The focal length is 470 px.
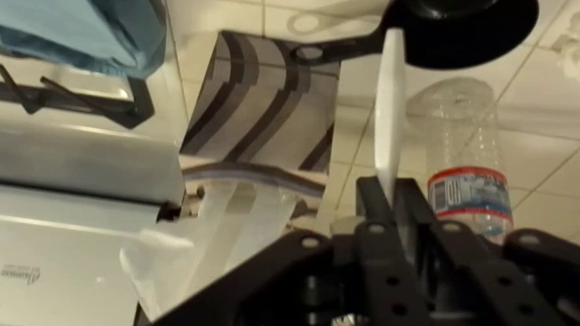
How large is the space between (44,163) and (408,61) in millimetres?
578

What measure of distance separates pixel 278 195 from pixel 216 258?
6.8cm

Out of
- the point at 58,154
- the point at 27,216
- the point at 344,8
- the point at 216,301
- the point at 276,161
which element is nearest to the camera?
the point at 216,301

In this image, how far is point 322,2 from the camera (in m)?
0.376

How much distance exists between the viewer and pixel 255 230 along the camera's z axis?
1.132ft

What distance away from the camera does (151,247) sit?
33.3 centimetres

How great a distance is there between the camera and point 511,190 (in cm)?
56.9

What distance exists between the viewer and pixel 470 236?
124 millimetres

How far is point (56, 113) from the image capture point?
0.588 m

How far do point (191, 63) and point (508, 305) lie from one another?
41.7 centimetres

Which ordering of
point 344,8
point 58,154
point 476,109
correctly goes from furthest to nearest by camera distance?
point 58,154 > point 476,109 > point 344,8

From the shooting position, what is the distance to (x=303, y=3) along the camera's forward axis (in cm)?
38.0

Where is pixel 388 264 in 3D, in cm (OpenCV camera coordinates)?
(2.2, 2.2, 10.4)

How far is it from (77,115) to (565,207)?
2.023 ft

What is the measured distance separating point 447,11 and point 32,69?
41.9 centimetres

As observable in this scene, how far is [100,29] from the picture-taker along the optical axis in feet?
1.078

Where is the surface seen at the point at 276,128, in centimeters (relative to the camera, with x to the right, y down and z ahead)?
(-1.0, -2.6, 35.3)

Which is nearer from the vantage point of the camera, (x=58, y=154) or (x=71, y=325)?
(x=71, y=325)

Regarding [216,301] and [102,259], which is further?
[102,259]

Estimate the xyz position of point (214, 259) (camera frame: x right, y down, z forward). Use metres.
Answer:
(-0.052, 0.066, 0.327)

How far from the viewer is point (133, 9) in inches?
13.75

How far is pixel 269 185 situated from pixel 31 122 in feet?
1.343

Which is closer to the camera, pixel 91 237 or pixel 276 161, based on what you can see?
pixel 276 161
